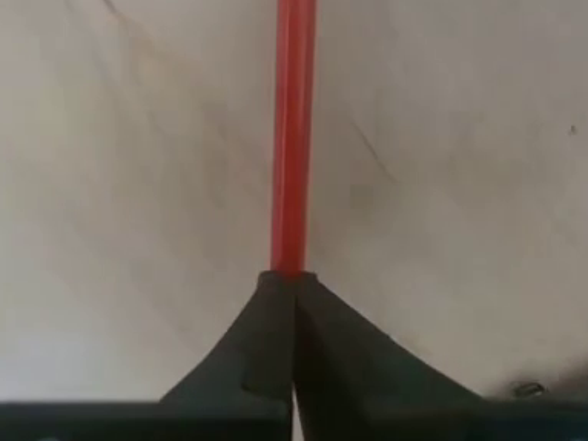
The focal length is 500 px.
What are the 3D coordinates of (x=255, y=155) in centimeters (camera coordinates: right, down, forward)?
(-0.9, -1.5, 11.6)

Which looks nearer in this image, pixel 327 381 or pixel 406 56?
pixel 327 381

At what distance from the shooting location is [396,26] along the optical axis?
4.22 inches

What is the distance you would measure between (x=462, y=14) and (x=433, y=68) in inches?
0.47

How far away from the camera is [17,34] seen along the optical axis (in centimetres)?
10.7

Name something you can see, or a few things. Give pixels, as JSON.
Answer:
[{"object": "red pencil", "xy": [294, 92]}]

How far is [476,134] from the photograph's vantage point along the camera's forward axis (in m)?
0.115

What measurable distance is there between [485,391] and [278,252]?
73 millimetres

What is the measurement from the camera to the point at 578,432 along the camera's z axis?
3.7cm

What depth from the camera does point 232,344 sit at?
2.72 inches

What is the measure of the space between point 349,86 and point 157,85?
0.142 ft

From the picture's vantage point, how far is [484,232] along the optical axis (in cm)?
12.2

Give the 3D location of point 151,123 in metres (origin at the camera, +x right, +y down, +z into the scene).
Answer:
(-0.033, -0.023, 0.114)

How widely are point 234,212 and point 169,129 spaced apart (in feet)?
0.082

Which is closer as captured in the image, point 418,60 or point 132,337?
point 418,60

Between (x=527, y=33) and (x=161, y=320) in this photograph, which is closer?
(x=527, y=33)

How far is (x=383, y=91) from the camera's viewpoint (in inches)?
4.39

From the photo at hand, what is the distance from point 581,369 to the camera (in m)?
0.134
